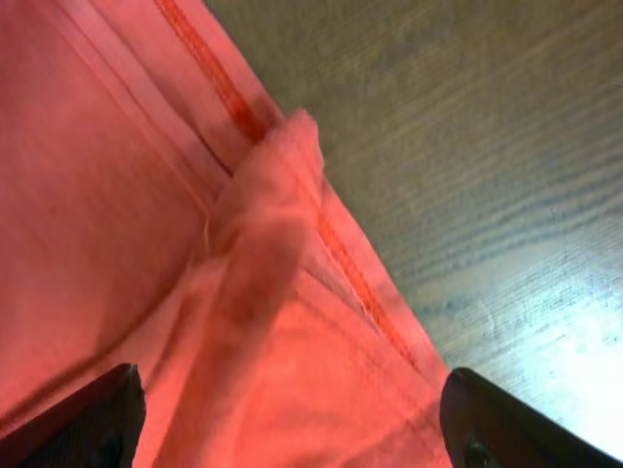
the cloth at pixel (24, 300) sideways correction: Left: 0.110 m
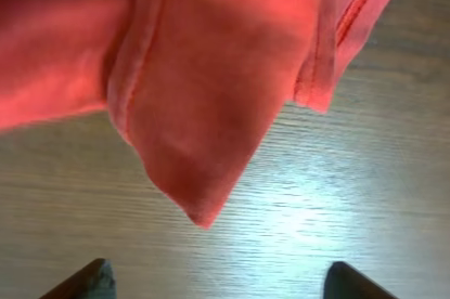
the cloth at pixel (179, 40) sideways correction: Left: 0.014 m
